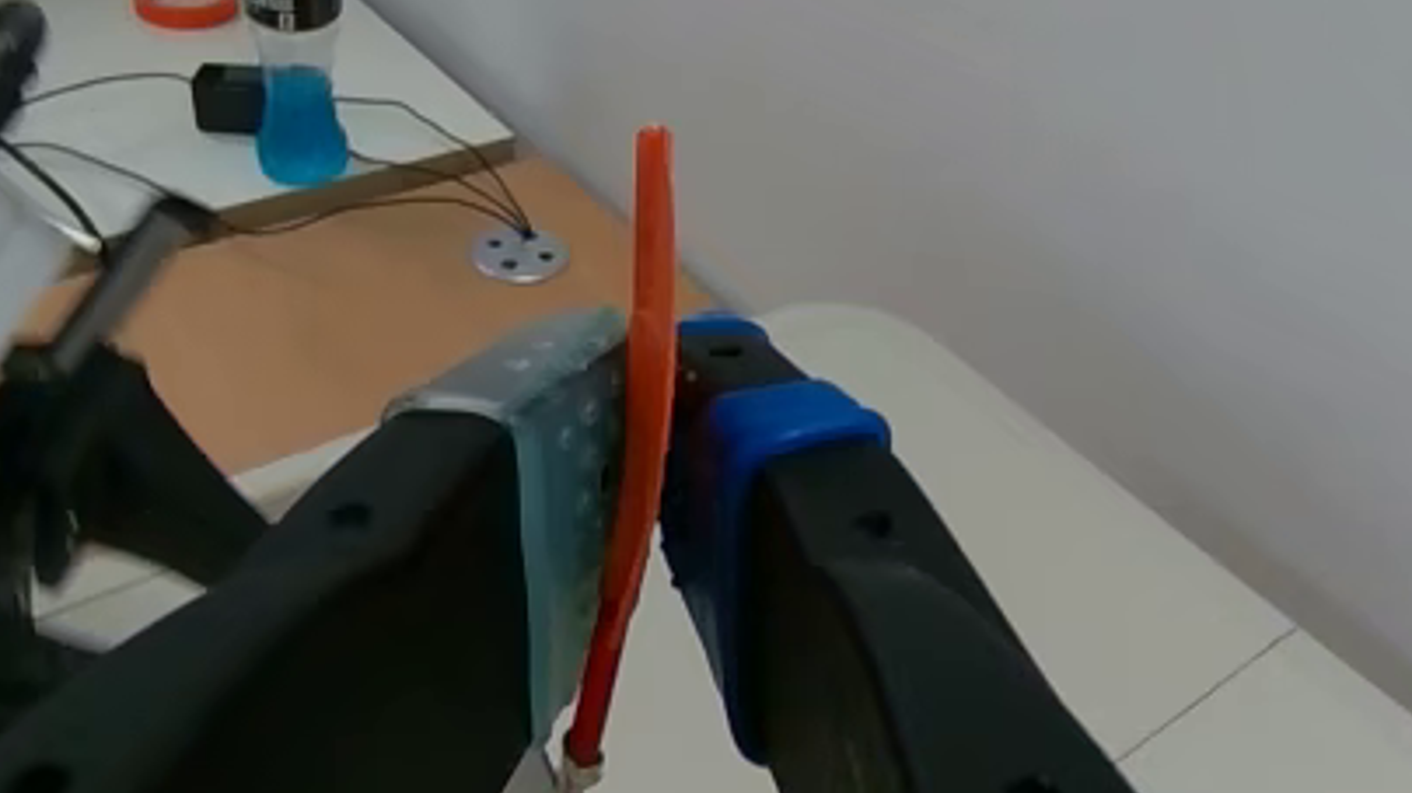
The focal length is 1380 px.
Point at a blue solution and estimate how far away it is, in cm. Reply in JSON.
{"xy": [302, 141], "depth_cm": 106.0}
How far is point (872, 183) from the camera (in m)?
0.881
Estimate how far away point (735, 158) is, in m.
0.980
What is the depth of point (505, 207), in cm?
109.8
